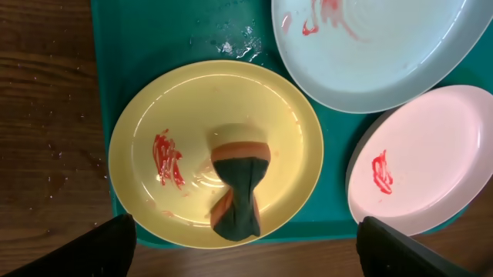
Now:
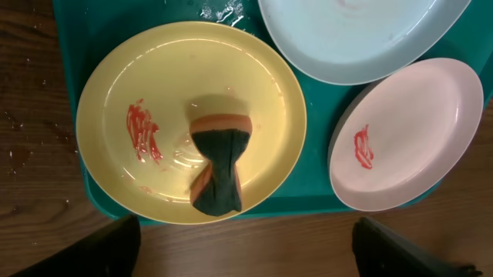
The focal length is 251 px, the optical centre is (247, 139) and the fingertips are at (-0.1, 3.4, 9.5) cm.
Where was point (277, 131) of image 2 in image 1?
[295, 157]
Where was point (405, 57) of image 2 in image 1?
[421, 84]
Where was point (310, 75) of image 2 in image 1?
[326, 105]
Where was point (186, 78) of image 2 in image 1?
[208, 110]
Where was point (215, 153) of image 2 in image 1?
[235, 180]
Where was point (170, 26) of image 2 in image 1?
[194, 65]
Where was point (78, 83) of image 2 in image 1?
[112, 116]
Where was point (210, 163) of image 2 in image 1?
[230, 189]
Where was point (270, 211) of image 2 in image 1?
[289, 237]
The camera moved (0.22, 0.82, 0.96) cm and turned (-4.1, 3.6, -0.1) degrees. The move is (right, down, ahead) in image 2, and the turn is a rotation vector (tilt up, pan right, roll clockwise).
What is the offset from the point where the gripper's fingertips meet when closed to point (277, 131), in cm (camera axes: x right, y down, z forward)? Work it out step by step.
Match in image 1: (295, 157)
Lens distortion: small
Without the rotation = (295, 157) rotated by (4.1, -3.6, 0.1) degrees = (279, 139)
Shift in y = 139 - 131 = 8 px, too small to triangulate
Depth ≈ 24.3 cm
Right of the camera = (x - centre x) × depth / focal length = (277 - 247) × 24.3 / 251 = 2.9 cm
Down from the camera = (y - centre y) × depth / focal length = (131 - 139) × 24.3 / 251 = -0.8 cm
From the fingertips = (right, down, depth) - fingertips = (2.9, -0.8, 24.3) - (-0.1, 3.4, 9.5) = (3.0, -4.2, 14.8) cm
Between the fingers? no
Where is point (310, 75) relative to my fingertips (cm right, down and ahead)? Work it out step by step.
Match in image 1: (326, 105)
Lens distortion: small
Without the rotation = (326, 105) rotated by (4.1, -3.6, 0.1) degrees = (310, 87)
Shift in y = 87 - 75 = 12 px
Pixels from centre = 87 - 139 = -52 px
Depth = (focal length × move down - pixels from centre × move ahead) / shift = (251 × 0.82 - (-52) × 0.96) / 12 = (205.82 - (-49.92)) / 12 = 255.74 / 12 = 21.3 cm
Right of the camera = (x - centre x) × depth / focal length = (310 - 247) × 21.3 / 251 = 5.3 cm
Down from the camera = (y - centre y) × depth / focal length = (75 - 139) × 21.3 / 251 = -5.4 cm
From the fingertips = (right, down, depth) - fingertips = (5.3, -5.4, 21.3) - (-0.1, 3.4, 9.5) = (5.4, -8.8, 11.8) cm
Between the fingers? no
